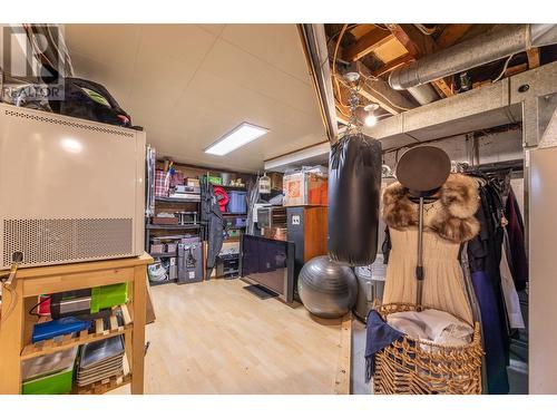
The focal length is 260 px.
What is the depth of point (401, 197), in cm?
179.1
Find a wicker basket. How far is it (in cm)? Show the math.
Pixel: (427, 363)
Endpoints: (375, 356), (480, 371)
Size in the image = √((480 − 375)² + (371 − 356)²) = 106 px
Physical size ≈ 51.9 cm
Depth = focal length × physical size / size in the image = 260 × 51.9 / 106 = 127.3 cm
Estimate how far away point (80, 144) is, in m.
1.245
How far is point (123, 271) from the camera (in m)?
1.364
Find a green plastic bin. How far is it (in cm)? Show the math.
Pixel: (50, 384)
Endpoints: (22, 390), (72, 377)
Size in the image = √((72 − 22)² + (390 − 377)²) = 52 px
Physical size ≈ 25.4 cm
Depth = focal length × physical size / size in the image = 260 × 25.4 / 52 = 127.0 cm
